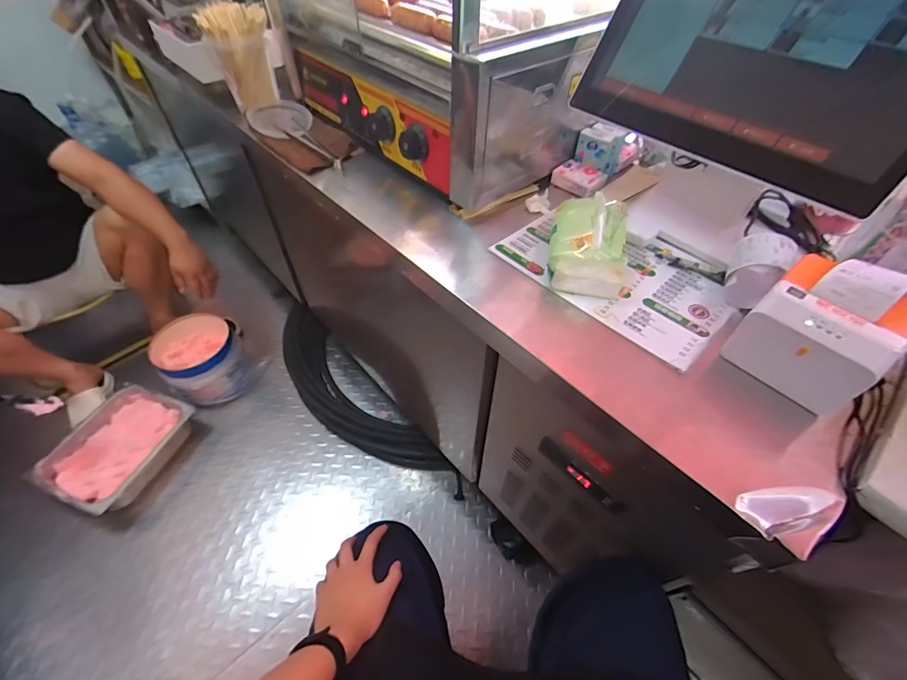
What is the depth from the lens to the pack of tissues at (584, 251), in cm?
52.3
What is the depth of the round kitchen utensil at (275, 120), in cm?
79.4
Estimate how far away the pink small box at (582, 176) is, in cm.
68.0
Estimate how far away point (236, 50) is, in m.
0.754
